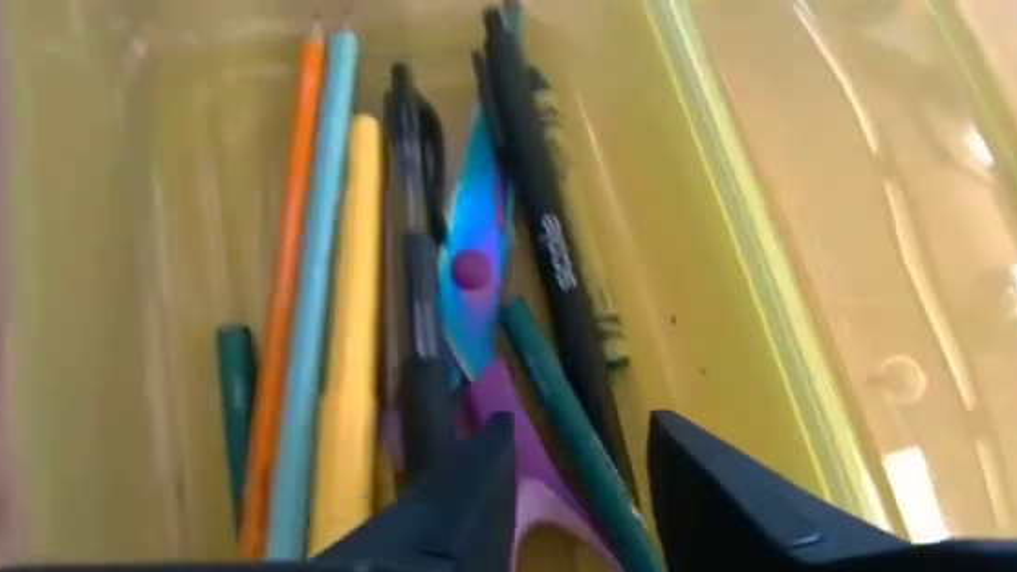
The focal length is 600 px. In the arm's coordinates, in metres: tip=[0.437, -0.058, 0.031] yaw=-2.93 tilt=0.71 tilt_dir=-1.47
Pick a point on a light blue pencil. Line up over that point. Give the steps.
Light blue pencil: at (308, 330)
Spot straight below the gripper: (562, 453)
Error right in the image ~ -0.057 m
Error up in the image ~ 0.026 m
Image right, in the arm's axes = (cos(yaw), sin(yaw)) = (cos(-2.93), sin(-2.93)) = (-0.978, -0.210)
Image up, in the arm's axes = (-sin(yaw), cos(yaw)) = (0.210, -0.978)
Move = error right * image right + error up * image up = -0.057 * (-0.978, -0.210) + 0.026 * (0.210, -0.978) = (0.061, -0.013) m
Goal = tip + move = (0.437, -0.058) + (0.061, -0.013) = (0.498, -0.071) m
Length of the move = sqrt(0.061**2 + (-0.013)**2) = 0.062 m
Lined up before moving (within 0.02 m)? 0.062 >= 0.02, so no
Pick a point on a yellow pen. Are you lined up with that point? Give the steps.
Yellow pen: at (345, 451)
Spot straight below the gripper: (562, 453)
Error right in the image ~ -0.045 m
Error up in the image ~ -0.002 m
Image right, in the arm's axes = (cos(yaw), sin(yaw)) = (cos(-2.93), sin(-2.93)) = (-0.978, -0.210)
Image up, in the arm's axes = (-sin(yaw), cos(yaw)) = (0.210, -0.978)
Move = error right * image right + error up * image up = -0.045 * (-0.978, -0.210) + (-0.002) * (0.210, -0.978) = (0.044, 0.011) m
Goal = tip + move = (0.437, -0.058) + (0.044, 0.011) = (0.481, -0.047) m
Length of the move = sqrt(0.044**2 + 0.011**2) = 0.045 m
Lined up (within 0.02 m)? 0.045 >= 0.02, so no
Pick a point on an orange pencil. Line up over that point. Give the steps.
Orange pencil: at (268, 396)
Spot straight below the gripper: (562, 453)
Error right in the image ~ -0.064 m
Error up in the image ~ 0.011 m
Image right, in the arm's axes = (cos(yaw), sin(yaw)) = (cos(-2.93), sin(-2.93)) = (-0.978, -0.210)
Image up, in the arm's axes = (-sin(yaw), cos(yaw)) = (0.210, -0.978)
Move = error right * image right + error up * image up = -0.064 * (-0.978, -0.210) + 0.011 * (0.210, -0.978) = (0.065, 0.003) m
Goal = tip + move = (0.437, -0.058) + (0.065, 0.003) = (0.502, -0.055) m
Length of the move = sqrt(0.065**2 + 0.003**2) = 0.065 m
Lined up before moving (within 0.02 m)? 0.065 >= 0.02, so no
